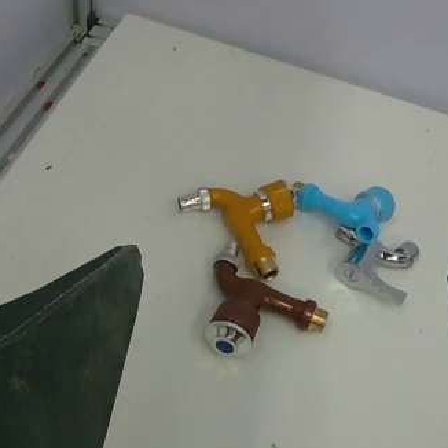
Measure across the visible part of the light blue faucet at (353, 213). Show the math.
Real size ≈ 8.8 cm
Edges: (304, 211), (390, 216)
Size in the image = √((390 - 304)² + (216 - 211)²) = 86 px
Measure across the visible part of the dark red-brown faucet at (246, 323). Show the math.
Real size ≈ 6.6 cm
Edges: (224, 353), (272, 288)
Size in the image = √((272 - 224)² + (353 - 288)²) = 81 px
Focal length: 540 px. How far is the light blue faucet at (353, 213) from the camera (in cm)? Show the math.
Distance from the camera = focal length · real size / size in the image = 540 · 8.8 / 86 = 55.3 cm
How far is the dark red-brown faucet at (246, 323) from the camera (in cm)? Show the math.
Distance from the camera = focal length · real size / size in the image = 540 · 6.6 / 81 = 44.0 cm
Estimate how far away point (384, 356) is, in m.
0.469
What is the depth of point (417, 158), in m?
0.658
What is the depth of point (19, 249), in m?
0.448
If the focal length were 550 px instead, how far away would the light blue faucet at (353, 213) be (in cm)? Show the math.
Distance from the camera = focal length · real size / size in the image = 550 · 8.8 / 86 = 56.3 cm
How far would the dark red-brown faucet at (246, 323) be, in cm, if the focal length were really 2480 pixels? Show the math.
Distance from the camera = focal length · real size / size in the image = 2480 · 6.6 / 81 = 202.1 cm
